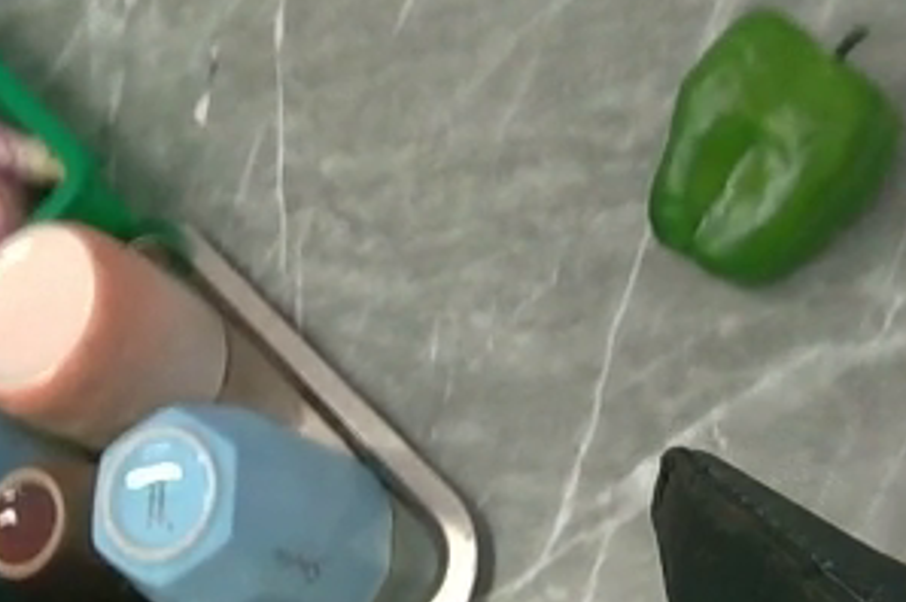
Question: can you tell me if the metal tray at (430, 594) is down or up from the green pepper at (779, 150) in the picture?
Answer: Down.

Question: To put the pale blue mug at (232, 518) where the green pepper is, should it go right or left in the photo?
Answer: Right.

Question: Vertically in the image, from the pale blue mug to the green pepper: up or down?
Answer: Up.

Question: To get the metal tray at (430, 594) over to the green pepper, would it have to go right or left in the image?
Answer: Right.

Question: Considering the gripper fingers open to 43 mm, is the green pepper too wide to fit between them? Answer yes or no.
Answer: Yes.

